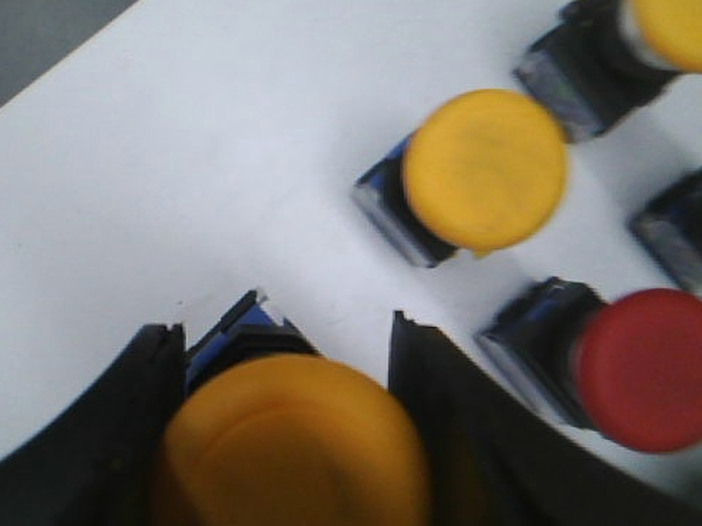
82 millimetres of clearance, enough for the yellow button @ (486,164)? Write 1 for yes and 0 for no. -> 1
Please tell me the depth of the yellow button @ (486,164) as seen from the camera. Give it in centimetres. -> 16.0 centimetres.
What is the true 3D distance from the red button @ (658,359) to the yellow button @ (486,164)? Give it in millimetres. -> 57 millimetres.
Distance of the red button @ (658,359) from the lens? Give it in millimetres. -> 158 millimetres.
